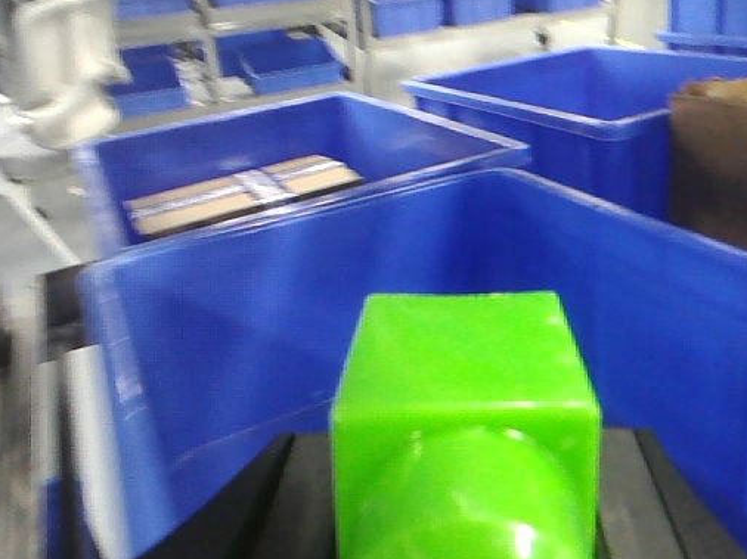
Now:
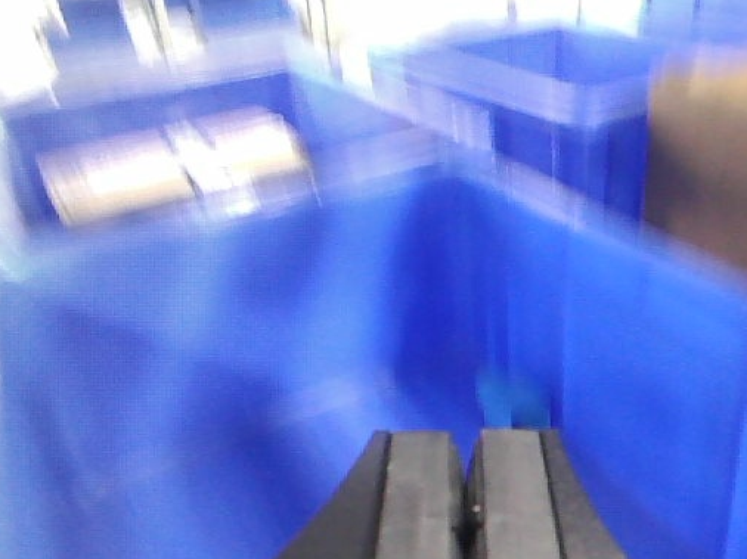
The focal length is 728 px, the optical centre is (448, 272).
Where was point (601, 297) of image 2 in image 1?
[628, 268]
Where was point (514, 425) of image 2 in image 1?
hidden
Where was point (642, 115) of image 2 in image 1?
[666, 121]
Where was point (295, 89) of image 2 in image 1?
[345, 113]
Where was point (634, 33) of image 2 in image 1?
[660, 49]
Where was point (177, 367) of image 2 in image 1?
[256, 345]
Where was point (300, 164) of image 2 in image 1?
[351, 180]
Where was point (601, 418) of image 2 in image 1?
[632, 380]
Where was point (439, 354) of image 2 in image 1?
hidden
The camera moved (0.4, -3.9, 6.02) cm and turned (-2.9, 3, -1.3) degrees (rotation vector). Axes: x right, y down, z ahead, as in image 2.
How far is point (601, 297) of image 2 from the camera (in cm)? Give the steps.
In image 1: (628, 268)
Lens distortion: small
Corrected for the turn = (628, 268) rotated by (2.9, -3, 1.3) degrees = (589, 235)
Disparity in y = 235 - 297 = -62 px
Pixels from centre = 235 - 272 = -37 px
Depth = (focal length * move down - pixels from centre * move ahead) / disparity = (728 * (-3.9) - (-37) * 6.02) / (-62) = (-2839.2 - (-222.74)) / (-62) = -2616.46 / (-62) = 42.2 cm
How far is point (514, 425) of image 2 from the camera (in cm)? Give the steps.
In image 1: hidden, so can't triangulate
Estimated depth ≈ 50.5 cm
